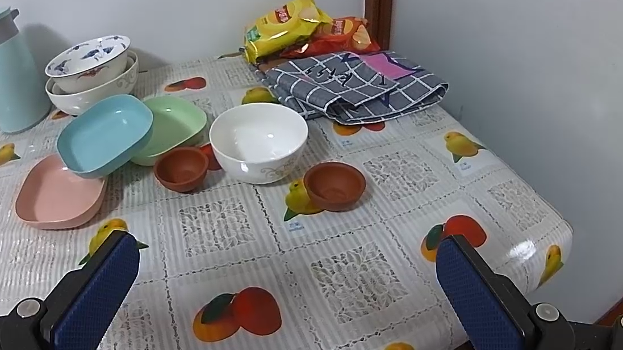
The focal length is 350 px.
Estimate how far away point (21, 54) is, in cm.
51.0
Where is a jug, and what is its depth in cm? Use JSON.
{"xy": [11, 77], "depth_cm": 49.7}
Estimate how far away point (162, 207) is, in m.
0.403
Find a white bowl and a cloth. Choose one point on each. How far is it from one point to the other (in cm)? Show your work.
White bowl: pixel (257, 140), depth ≈ 47.7 cm
Cloth: pixel (380, 87), depth ≈ 56.5 cm
Offset in the image plane ≈ 21.4 cm
Depth offset = 56.5 - 47.7 = 8.8 cm
Distance = √(offset in the image plane² + depth offset²) = √(21.4² + 8.8²) = 23.1 cm
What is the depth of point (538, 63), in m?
0.455
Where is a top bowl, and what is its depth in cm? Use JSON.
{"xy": [77, 77], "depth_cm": 51.4}
